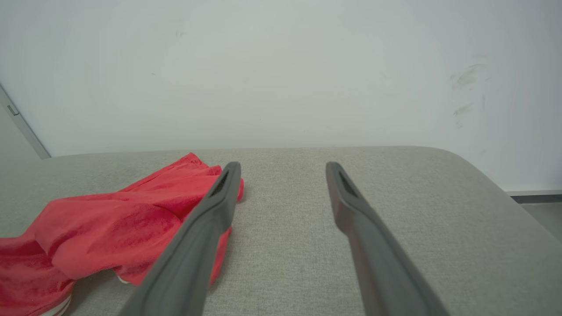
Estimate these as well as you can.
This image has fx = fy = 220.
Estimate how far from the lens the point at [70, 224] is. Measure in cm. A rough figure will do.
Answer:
21cm.
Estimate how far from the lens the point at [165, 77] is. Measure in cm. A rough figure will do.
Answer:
59cm.
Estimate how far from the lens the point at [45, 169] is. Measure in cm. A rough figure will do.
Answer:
49cm.
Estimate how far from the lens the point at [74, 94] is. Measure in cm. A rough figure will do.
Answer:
63cm.
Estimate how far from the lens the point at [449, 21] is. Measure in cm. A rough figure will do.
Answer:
48cm.
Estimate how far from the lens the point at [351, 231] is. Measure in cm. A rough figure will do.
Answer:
8cm.
